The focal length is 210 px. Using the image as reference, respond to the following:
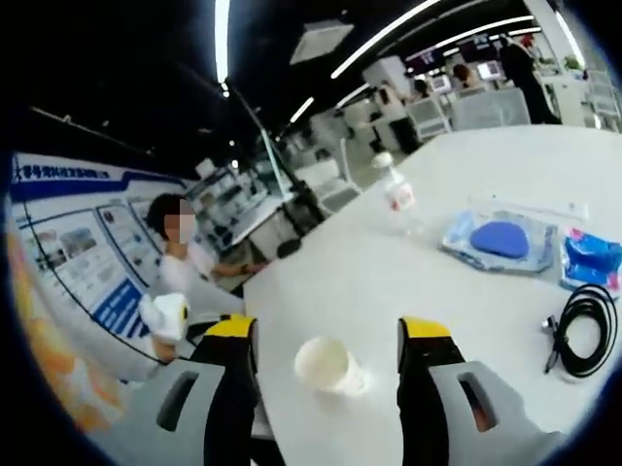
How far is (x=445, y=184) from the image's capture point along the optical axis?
48.8cm

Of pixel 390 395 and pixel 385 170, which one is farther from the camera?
pixel 385 170

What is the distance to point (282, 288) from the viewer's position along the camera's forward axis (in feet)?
1.696

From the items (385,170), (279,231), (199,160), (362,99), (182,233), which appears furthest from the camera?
(199,160)

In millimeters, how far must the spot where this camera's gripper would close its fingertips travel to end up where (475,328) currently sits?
198

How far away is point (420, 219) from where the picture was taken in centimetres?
43.5

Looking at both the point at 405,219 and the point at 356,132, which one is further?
the point at 356,132

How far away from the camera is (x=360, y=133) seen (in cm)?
400.9

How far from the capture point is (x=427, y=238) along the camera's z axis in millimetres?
374

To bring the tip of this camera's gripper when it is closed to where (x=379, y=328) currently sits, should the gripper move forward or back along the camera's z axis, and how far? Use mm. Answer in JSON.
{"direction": "forward", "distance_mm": 145}

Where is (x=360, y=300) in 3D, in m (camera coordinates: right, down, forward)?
(0.066, 0.132, 0.345)

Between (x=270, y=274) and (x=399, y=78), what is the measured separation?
3876 mm

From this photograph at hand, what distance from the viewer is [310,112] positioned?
4.005m

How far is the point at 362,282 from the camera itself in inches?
14.90

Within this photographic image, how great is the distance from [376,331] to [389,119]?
139.70 inches

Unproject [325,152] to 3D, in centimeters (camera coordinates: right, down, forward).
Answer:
(4.8, -162.7, 436.8)

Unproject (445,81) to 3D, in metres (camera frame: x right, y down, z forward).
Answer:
(1.928, -2.288, 2.199)

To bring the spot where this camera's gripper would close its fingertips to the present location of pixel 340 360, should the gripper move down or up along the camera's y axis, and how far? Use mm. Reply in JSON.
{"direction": "down", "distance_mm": 113}

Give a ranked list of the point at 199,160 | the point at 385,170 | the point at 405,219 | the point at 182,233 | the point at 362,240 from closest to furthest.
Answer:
1. the point at 385,170
2. the point at 405,219
3. the point at 362,240
4. the point at 182,233
5. the point at 199,160

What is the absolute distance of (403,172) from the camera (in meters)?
0.730

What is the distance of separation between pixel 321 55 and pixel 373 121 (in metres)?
1.692

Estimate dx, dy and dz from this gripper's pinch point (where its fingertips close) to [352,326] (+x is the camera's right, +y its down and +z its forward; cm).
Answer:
(3.6, 10.7, 17.5)

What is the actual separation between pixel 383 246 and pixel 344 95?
435.8cm

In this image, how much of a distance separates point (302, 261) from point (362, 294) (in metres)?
0.266

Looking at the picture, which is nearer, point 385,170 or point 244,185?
point 385,170

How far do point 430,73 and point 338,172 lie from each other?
2479 mm

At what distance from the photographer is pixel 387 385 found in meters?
0.186
